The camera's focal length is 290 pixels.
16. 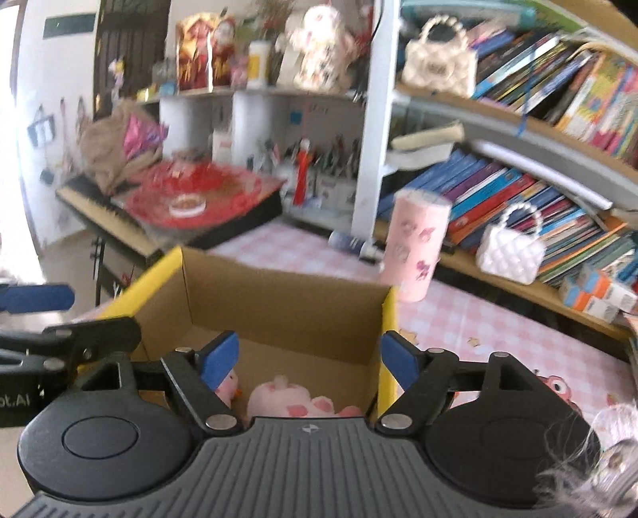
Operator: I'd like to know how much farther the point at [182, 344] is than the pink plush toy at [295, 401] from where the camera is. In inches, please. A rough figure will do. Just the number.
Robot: 5
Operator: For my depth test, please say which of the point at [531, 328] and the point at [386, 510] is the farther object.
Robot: point at [531, 328]
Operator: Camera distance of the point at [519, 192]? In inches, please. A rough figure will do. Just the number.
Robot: 18
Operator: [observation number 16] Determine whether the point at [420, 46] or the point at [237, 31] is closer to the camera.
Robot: point at [420, 46]
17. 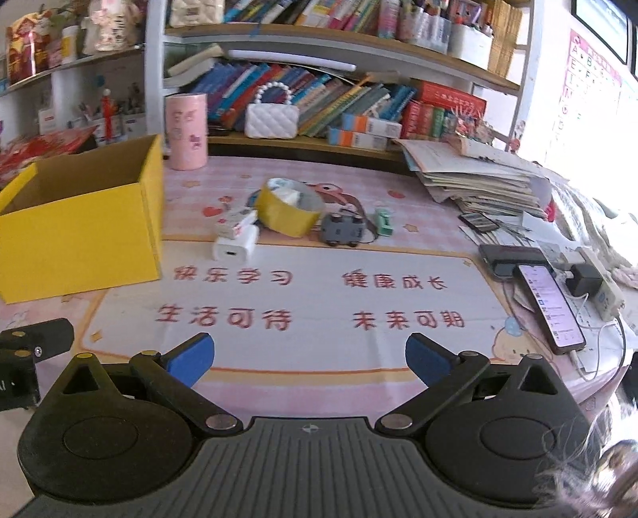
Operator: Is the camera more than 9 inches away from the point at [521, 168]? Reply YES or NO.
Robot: YES.
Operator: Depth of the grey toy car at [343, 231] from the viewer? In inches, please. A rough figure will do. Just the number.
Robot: 15
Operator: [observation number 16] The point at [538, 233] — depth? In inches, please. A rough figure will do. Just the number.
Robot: 17
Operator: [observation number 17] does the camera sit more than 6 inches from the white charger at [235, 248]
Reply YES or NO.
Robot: YES.
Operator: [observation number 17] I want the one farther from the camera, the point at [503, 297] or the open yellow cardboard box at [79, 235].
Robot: point at [503, 297]
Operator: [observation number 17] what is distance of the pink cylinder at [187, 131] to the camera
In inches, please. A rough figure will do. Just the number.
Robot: 21
